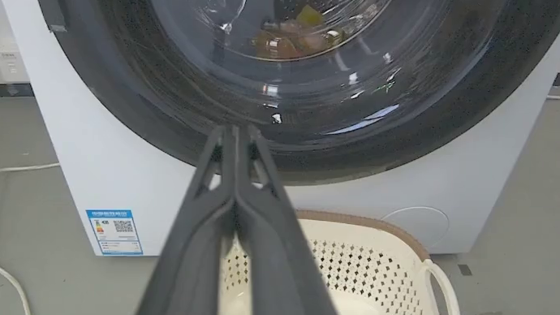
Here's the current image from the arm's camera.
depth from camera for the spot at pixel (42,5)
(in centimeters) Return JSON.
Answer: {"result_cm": 34.2}
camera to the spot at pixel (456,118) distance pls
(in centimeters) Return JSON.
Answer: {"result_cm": 44.6}
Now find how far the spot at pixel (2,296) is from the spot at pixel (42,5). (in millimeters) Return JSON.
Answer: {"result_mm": 527}
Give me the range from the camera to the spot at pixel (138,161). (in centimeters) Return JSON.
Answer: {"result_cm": 52.1}
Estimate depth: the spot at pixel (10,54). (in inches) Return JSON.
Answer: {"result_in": 38.0}
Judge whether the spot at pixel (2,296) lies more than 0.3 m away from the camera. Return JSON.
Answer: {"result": true}
